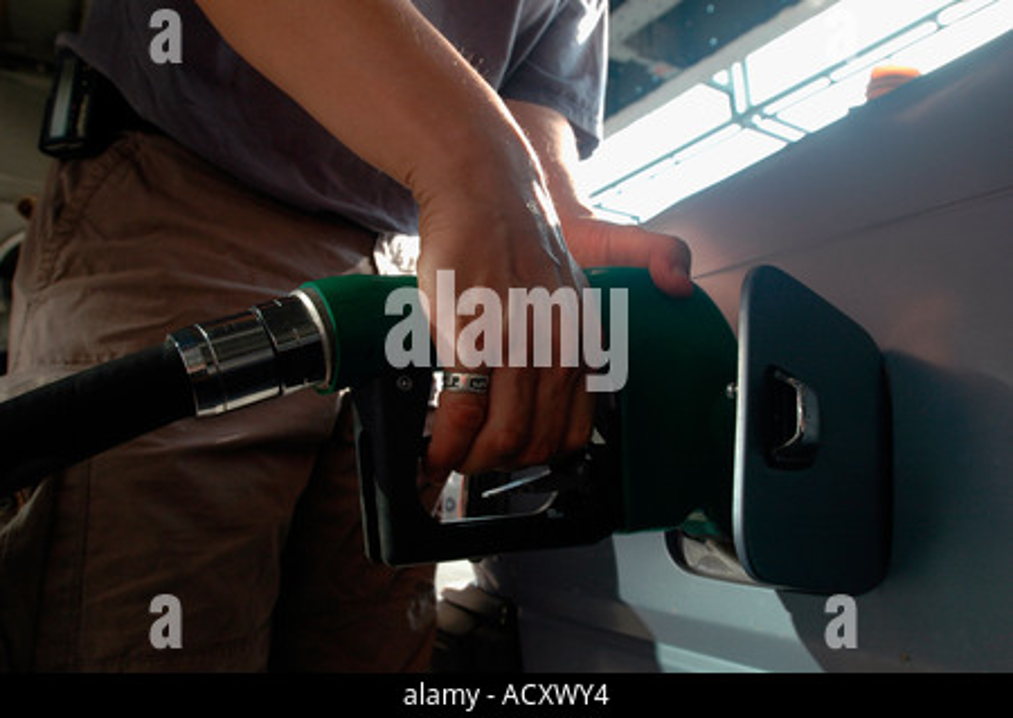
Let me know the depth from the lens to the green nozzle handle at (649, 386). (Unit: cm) Somewhere near 40 centimetres.
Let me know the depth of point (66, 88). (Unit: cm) Somewhere near 51 centimetres.
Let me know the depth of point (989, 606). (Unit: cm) Somewhere near 38 centimetres.
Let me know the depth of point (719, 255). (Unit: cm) Somewhere near 53 centimetres.
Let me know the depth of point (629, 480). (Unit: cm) Somewhere near 40 centimetres.
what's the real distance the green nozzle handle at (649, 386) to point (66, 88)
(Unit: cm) It comes to 40 centimetres.
